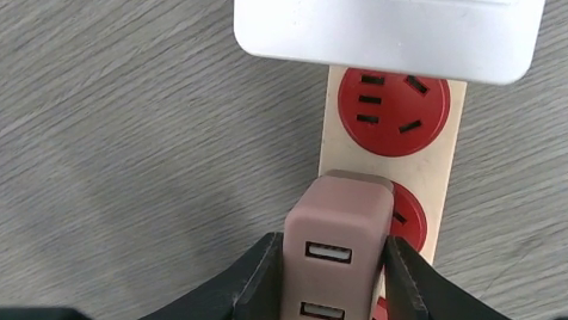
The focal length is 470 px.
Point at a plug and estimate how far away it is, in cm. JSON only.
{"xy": [338, 223], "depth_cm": 12.1}
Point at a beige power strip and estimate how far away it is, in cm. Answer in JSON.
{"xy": [423, 172], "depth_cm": 15.8}
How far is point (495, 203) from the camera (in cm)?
18.6
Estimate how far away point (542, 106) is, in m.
0.172
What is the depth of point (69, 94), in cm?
20.9
